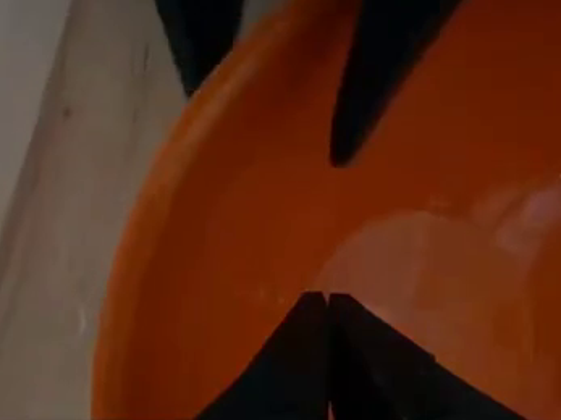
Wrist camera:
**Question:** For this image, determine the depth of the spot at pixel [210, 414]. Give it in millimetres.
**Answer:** approximately 60mm

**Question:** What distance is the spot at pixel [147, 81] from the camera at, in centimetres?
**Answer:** approximately 20.3cm

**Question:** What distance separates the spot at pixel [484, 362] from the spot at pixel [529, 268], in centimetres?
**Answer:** approximately 3.7cm

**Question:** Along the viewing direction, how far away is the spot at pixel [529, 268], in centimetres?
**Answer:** approximately 18.3cm

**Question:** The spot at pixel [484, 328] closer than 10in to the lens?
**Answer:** yes

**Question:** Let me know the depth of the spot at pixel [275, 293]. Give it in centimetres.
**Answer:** approximately 16.4cm

